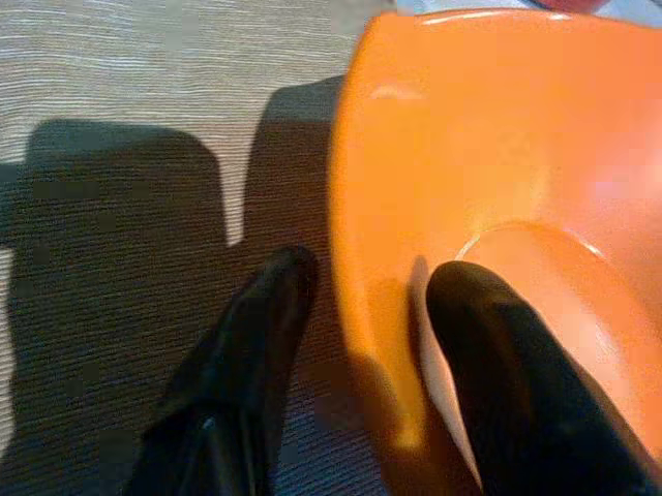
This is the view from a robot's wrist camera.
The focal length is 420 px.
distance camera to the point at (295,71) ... 16.0 cm
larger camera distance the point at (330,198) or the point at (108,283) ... the point at (108,283)
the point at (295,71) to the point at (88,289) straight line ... 10.6 cm
